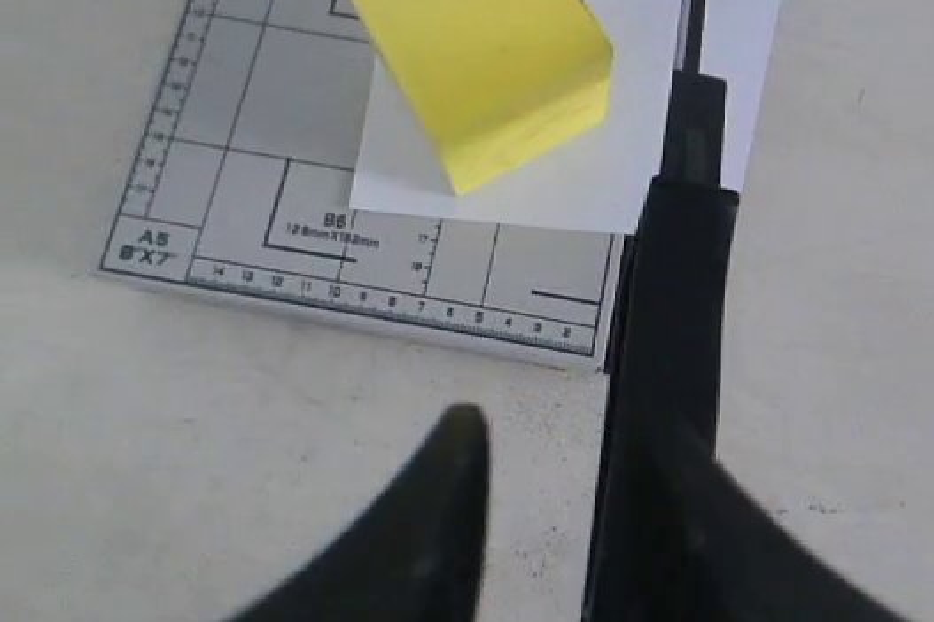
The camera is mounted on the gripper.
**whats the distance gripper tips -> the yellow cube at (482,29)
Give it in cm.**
approx. 16.5cm

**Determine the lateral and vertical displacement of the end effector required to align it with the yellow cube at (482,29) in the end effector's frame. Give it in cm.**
left 2.2cm, up 3.8cm

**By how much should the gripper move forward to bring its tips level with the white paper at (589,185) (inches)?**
approx. 7.5in

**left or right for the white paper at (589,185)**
right

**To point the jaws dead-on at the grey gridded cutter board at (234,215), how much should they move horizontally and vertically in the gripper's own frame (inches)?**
left 4.4in, down 1.1in

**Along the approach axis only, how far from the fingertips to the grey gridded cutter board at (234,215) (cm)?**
approx. 18.6cm

